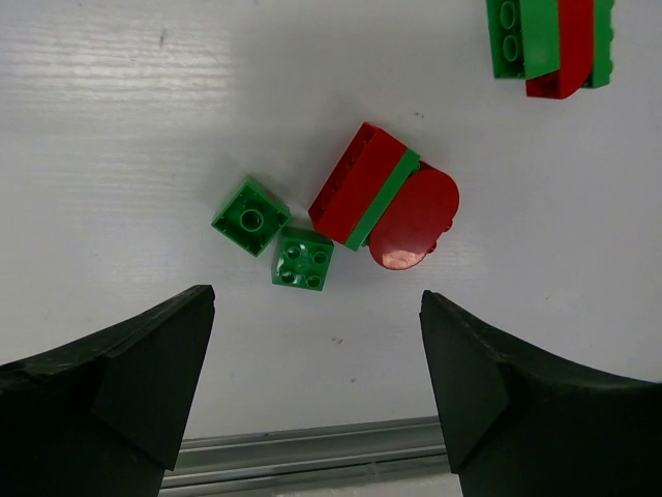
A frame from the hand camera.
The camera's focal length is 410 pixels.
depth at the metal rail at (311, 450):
0.339 meters
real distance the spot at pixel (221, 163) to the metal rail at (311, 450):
0.247 meters
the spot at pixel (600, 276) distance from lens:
0.310 meters
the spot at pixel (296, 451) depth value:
0.337 meters
